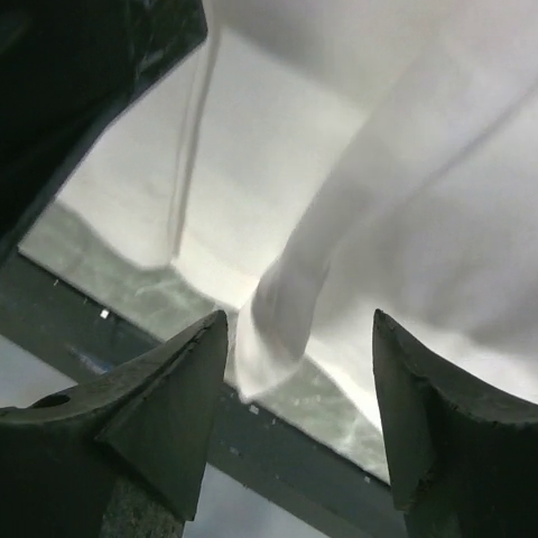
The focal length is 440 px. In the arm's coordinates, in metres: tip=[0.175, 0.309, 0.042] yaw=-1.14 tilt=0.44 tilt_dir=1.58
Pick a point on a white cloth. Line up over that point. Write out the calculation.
White cloth: pixel (443, 165)
Spot straight below the gripper: (321, 284)
Error right in the image ~ 0.034 m
Error up in the image ~ 0.053 m
Image right, in the arm's axes = (cos(yaw), sin(yaw)) = (cos(-1.14), sin(-1.14)) = (0.418, -0.909)
Image up, in the arm's axes = (-sin(yaw), cos(yaw)) = (0.909, 0.418)
Move = error right * image right + error up * image up = 0.034 * (0.418, -0.909) + 0.053 * (0.909, 0.418) = (0.062, -0.009) m
Goal = tip + move = (0.175, 0.309) + (0.062, -0.009) = (0.237, 0.300) m
Distance to move = sqrt(0.062**2 + (-0.009)**2) = 0.063 m
Lined up before moving (within 0.02 m)? 0.063 >= 0.02, so no
